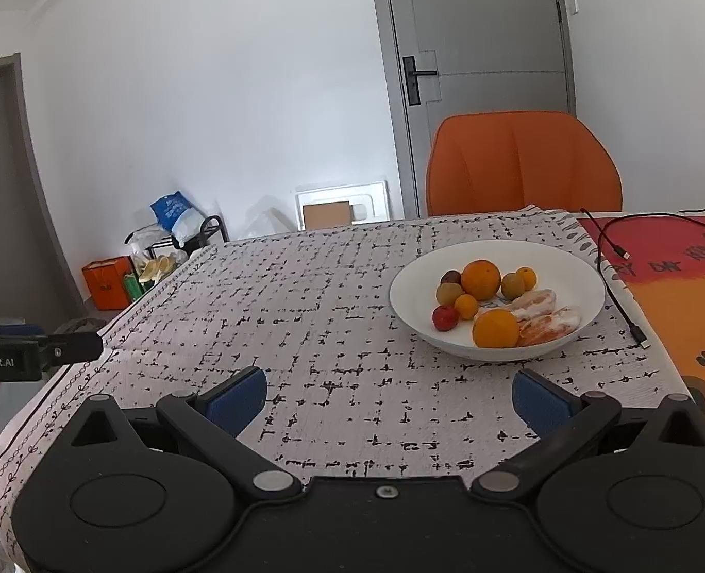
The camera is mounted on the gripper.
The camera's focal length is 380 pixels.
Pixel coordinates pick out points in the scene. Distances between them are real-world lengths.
Judging from the image, how far is the spot at pixel (203,228) from the spot at pixel (576,21)? 2.05 metres
How much greater is the camera distance to the spot at pixel (186,126) than to the spot at pixel (668,53)? 1.21 metres
Is the spot at pixel (576,21) set back farther from the camera than the spot at pixel (57,305)? True or false? false
How far is the spot at pixel (352,59) from where the picture was taken? 1.56 metres
The spot at pixel (203,228) vs the spot at pixel (582,451): is the first one nearer the camera? True or false? false
how far the spot at pixel (352,59) from the spot at pixel (186,126) 0.97 metres
The spot at pixel (582,451) and the spot at pixel (668,53): distance? 1.21 metres
